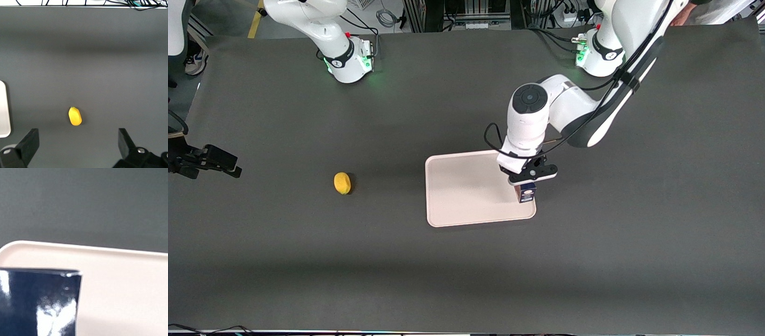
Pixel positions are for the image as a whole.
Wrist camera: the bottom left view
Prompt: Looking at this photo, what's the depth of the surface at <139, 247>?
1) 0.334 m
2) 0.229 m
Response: 1

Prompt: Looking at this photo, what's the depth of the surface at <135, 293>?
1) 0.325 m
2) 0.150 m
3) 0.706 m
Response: 1

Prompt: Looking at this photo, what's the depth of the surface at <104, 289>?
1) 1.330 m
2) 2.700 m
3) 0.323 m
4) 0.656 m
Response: 3

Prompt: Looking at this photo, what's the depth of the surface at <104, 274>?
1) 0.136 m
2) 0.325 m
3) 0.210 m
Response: 2

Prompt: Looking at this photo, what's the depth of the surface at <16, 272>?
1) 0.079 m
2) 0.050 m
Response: 1

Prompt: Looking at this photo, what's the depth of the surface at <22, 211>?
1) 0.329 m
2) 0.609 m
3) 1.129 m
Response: 1

